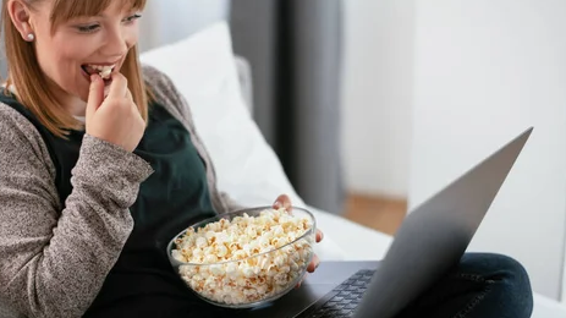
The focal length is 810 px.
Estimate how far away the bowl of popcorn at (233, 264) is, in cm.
113.4
